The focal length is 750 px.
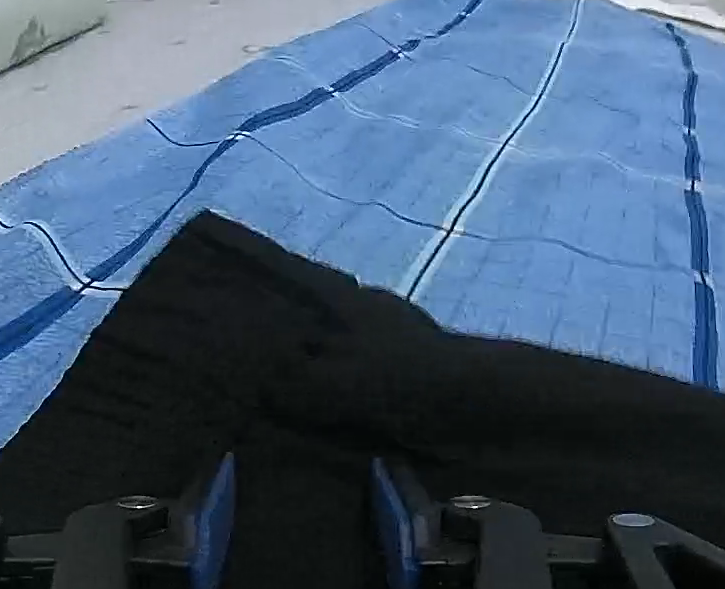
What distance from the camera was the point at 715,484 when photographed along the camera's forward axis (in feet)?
0.51

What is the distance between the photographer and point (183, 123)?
34.0cm

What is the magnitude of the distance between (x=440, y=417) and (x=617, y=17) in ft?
2.02

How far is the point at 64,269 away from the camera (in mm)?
241

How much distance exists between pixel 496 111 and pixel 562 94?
6.7cm

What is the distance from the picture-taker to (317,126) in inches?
14.25

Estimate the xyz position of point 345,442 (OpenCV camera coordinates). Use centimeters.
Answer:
(-0.3, 3.2, 15.9)

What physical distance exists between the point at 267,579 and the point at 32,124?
337mm

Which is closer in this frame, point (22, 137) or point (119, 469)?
point (119, 469)

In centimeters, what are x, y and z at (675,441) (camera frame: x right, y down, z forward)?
(7.4, 3.4, 16.4)

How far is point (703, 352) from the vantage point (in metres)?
0.23

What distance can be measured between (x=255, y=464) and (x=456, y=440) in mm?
44

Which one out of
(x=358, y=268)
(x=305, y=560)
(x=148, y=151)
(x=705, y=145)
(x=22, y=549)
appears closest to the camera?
(x=22, y=549)

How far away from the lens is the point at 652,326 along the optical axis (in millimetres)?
242

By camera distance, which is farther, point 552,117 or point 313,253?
point 552,117

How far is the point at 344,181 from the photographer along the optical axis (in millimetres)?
318

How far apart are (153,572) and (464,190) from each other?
256 mm

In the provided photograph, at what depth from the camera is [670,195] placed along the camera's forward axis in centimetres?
33.9

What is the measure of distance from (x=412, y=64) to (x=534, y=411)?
1.179 feet

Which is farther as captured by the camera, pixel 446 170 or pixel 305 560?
pixel 446 170

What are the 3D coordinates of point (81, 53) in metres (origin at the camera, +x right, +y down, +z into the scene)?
(-0.209, -0.182, 0.515)

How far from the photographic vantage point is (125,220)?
0.27m

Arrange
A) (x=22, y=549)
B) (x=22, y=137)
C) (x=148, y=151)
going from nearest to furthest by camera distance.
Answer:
(x=22, y=549), (x=148, y=151), (x=22, y=137)
